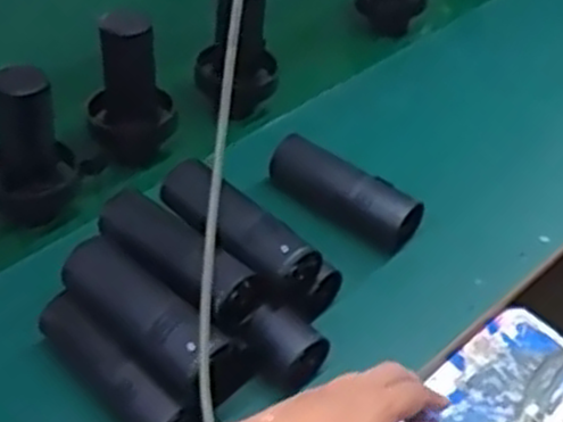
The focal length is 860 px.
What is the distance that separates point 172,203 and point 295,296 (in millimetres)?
159

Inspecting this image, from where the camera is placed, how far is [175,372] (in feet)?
2.190

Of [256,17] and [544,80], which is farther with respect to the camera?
[544,80]

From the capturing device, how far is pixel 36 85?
787 millimetres

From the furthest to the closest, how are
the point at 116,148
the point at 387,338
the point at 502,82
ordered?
1. the point at 502,82
2. the point at 116,148
3. the point at 387,338

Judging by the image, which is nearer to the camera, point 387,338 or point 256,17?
point 387,338

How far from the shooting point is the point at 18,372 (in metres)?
0.749

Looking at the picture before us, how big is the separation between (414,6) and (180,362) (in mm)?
693

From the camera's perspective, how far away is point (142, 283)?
70.2cm

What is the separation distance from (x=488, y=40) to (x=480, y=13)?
0.084 meters

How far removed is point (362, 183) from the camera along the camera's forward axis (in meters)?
0.878

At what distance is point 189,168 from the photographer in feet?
2.592

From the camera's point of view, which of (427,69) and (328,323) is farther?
(427,69)

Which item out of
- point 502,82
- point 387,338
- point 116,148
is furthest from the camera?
point 502,82

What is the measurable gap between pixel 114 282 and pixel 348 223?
28.7 cm

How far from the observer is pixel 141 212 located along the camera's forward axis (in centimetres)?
79.9

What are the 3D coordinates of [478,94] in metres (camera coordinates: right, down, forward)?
(0.244, -0.144, 1.067)

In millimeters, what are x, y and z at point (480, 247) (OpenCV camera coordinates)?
(203, 37, 881)

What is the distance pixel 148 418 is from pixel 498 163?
20.12 inches

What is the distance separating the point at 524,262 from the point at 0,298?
20.38 inches

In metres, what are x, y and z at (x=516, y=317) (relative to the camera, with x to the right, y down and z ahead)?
(0.229, 0.104, 0.842)

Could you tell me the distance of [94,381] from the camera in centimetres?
69.2

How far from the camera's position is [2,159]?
892 mm
